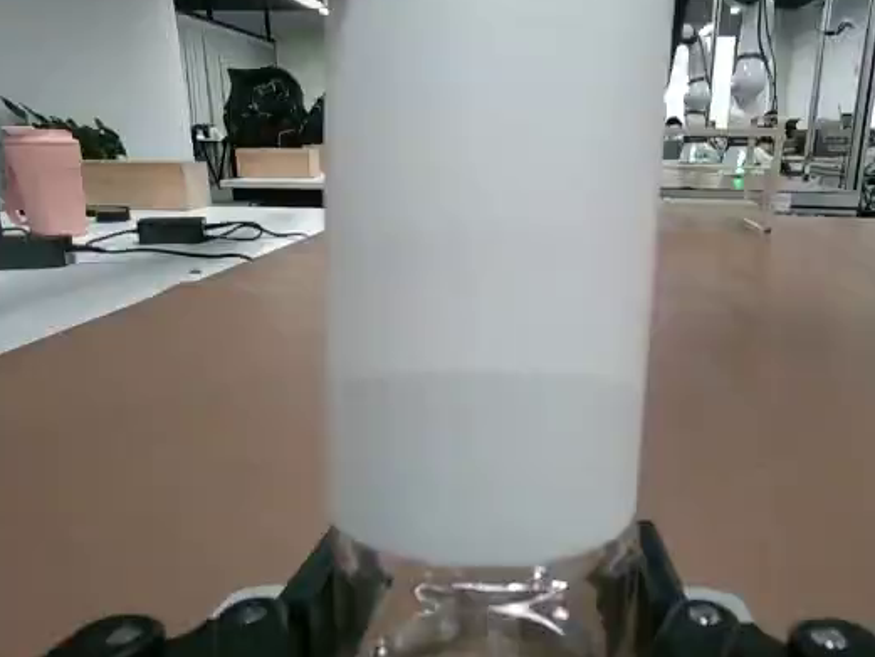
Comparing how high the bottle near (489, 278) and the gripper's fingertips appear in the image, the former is higher.
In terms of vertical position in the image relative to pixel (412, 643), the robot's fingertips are further up.
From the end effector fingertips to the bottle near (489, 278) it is 9.1 cm.
